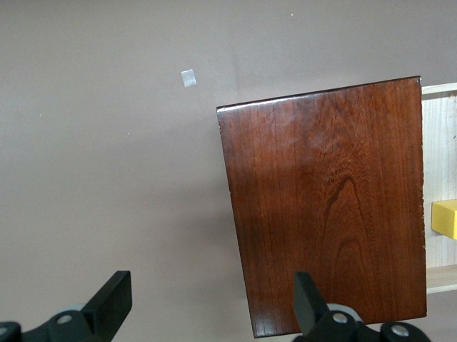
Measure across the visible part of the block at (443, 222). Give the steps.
Real span ≈ 5.7 cm
Endpoints: (443, 200), (443, 235)
Apparent span = 235 - 200 = 35 px
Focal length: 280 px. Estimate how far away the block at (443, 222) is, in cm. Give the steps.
Depth = focal length * real span / apparent span = 280 * 5.7 / 35 = 45.6 cm
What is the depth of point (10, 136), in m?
0.578
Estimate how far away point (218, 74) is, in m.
0.545
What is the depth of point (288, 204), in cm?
37.3
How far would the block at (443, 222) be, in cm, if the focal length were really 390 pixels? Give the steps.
Depth = focal length * real span / apparent span = 390 * 5.7 / 35 = 63.5 cm
